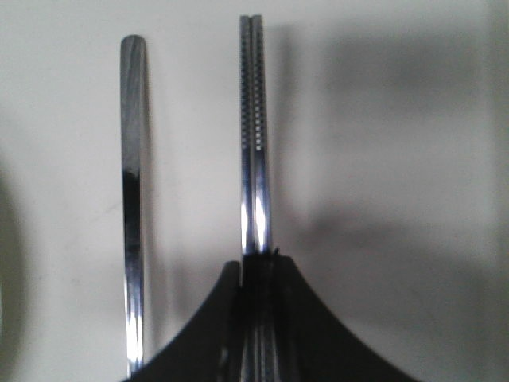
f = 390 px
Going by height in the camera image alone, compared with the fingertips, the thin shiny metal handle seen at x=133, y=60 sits higher.
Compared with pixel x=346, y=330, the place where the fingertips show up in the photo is higher.
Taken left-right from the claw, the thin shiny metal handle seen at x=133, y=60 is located 4.9 centimeters left.
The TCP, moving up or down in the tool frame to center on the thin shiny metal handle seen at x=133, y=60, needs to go 6.1 centimeters up.
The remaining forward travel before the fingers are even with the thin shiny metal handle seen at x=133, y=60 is 6.0 centimeters.
